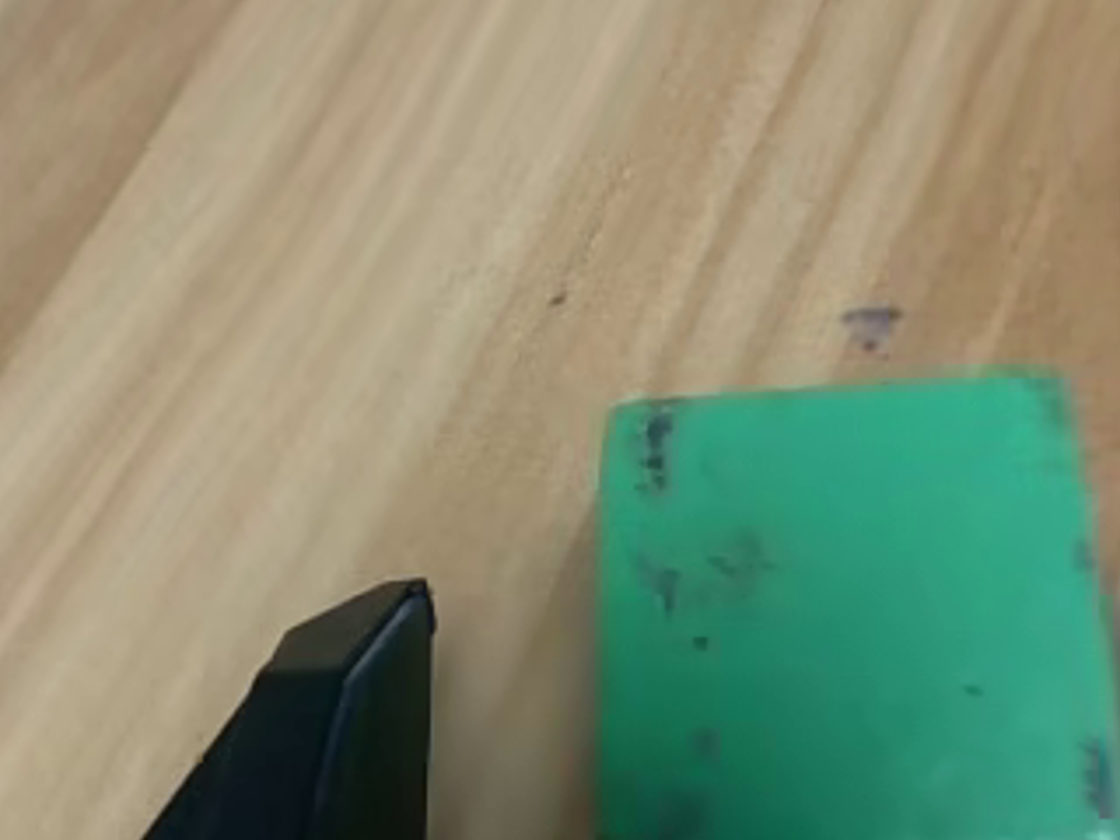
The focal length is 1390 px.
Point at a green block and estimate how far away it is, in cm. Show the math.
Position in the image: (852, 617)
Edges: (595, 669), (1112, 644)
Size in pixels = √((1112 − 595)² + (669 − 644)²) = 518 px
Real size ≈ 4.2 cm
Depth = focal length × real size ÷ size in pixels = 1390 × 4.2 ÷ 518 = 11.3 cm
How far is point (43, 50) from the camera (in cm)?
19.3
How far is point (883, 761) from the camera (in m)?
0.110
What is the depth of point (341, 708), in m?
0.097
